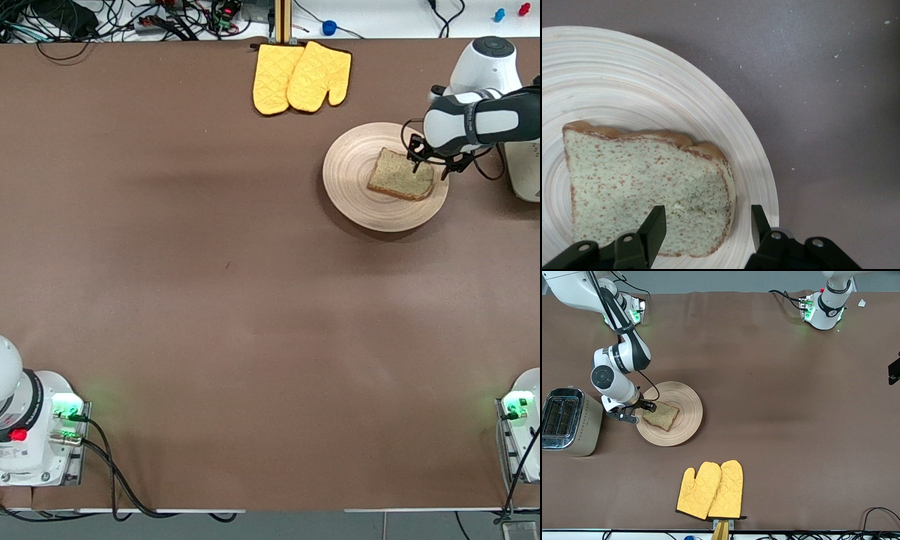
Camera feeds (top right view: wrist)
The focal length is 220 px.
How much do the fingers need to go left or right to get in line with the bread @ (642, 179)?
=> Left by 5.4 centimeters.
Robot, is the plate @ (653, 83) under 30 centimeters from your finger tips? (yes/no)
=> Yes.
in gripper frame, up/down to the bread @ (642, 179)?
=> Up by 2.3 centimeters.
